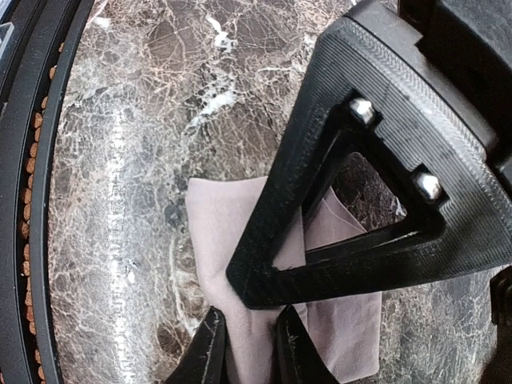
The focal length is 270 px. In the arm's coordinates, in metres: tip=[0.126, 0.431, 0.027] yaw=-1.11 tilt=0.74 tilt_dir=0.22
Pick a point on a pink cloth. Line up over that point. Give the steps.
Pink cloth: pixel (344, 324)
Where the gripper would land: (249, 331)
Error right in the image ~ 0.045 m
Error up in the image ~ -0.003 m
Image right, in the arm's axes = (cos(yaw), sin(yaw)) = (cos(-1.11), sin(-1.11)) = (0.445, -0.896)
Image up, in the arm's axes = (-sin(yaw), cos(yaw)) = (0.896, 0.445)
Move = error right * image right + error up * image up = 0.045 * (0.445, -0.896) + (-0.003) * (0.896, 0.445) = (0.017, -0.042) m
Target = tip + move = (0.126, 0.431) + (0.017, -0.042) = (0.143, 0.389) m
Length of the move = sqrt(0.017**2 + (-0.042)**2) = 0.045 m
Lined up before moving (within 0.02 m)? 0.045 >= 0.02, so no
